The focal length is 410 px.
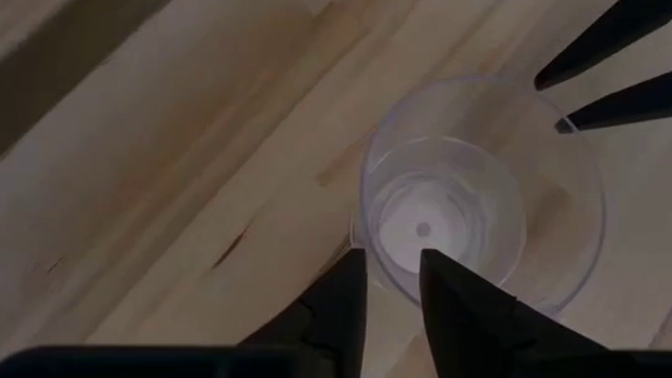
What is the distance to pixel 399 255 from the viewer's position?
0.19 m

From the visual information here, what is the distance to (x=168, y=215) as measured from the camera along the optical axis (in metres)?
0.19

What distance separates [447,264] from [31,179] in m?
0.20

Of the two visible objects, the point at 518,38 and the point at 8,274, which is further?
the point at 518,38

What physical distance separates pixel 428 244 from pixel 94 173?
16.0 cm

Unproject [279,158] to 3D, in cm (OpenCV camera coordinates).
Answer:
(-2.7, -1.5, 19.8)

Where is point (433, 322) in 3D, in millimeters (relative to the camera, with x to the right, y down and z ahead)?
(22, 30, 89)

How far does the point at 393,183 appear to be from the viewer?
0.640ft

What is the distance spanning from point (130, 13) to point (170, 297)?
0.468ft

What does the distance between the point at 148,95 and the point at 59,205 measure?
65 mm

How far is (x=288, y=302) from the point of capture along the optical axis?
18.5 centimetres

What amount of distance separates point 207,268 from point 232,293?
0.02 meters

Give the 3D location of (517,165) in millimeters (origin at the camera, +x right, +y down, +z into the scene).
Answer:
(92, -12, 200)

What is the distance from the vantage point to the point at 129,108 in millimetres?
202

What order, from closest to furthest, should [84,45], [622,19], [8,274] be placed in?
[622,19] → [8,274] → [84,45]

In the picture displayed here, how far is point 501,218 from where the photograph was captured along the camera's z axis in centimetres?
19.4

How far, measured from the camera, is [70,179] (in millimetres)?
194

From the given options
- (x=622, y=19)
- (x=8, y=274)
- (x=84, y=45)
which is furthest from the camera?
(x=84, y=45)

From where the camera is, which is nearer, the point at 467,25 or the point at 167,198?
the point at 167,198

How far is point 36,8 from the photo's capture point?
0.691 ft

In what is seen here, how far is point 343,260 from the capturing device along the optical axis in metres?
0.10

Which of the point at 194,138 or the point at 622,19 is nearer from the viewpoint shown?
the point at 622,19

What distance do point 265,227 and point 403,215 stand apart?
2.56 inches
